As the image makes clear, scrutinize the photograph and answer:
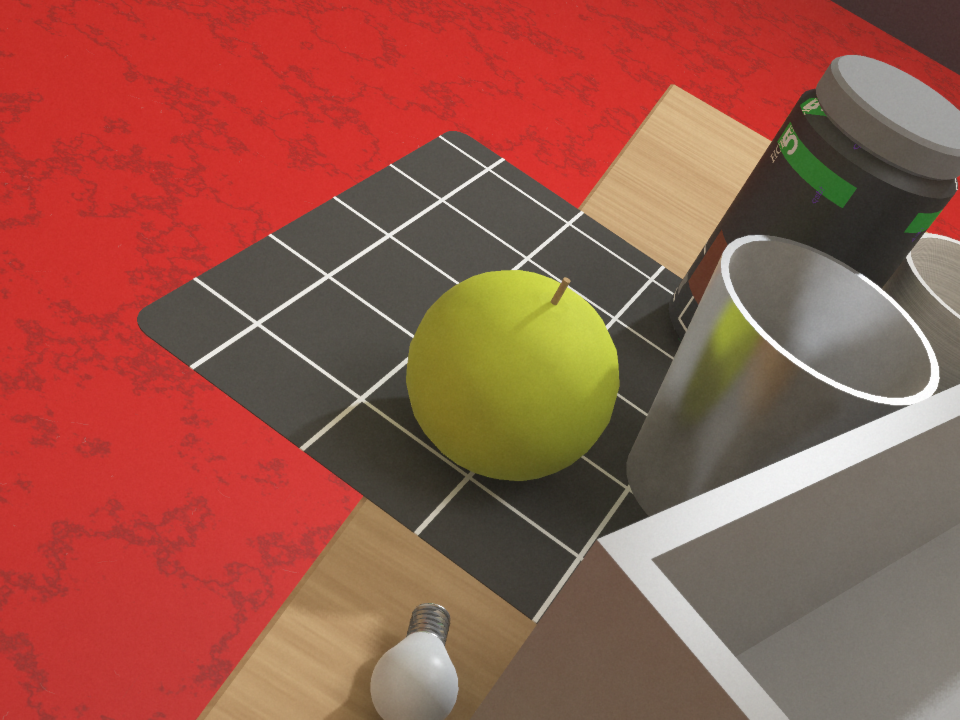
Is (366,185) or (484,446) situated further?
(366,185)

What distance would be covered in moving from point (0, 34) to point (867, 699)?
5.624ft

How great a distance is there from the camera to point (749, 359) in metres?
0.410

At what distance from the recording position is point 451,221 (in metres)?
0.563

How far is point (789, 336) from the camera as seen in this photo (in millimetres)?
480

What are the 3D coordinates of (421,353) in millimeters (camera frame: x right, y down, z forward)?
(-20, -2, 421)

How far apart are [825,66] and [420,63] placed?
4.388 ft

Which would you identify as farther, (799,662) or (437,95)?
(437,95)

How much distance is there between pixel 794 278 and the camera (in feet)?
1.538

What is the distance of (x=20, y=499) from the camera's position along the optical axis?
1243 mm

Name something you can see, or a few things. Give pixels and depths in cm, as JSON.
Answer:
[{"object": "bulb", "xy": [417, 671], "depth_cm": 34.4}]

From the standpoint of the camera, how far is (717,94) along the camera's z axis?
2.748 m

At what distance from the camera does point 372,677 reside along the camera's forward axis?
351 millimetres

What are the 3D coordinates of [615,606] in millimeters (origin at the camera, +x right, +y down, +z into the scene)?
(28, 52, 264)

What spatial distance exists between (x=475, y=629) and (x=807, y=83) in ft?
9.353

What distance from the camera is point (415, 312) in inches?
19.79

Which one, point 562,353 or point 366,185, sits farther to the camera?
point 366,185

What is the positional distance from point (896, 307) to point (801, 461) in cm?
16.4
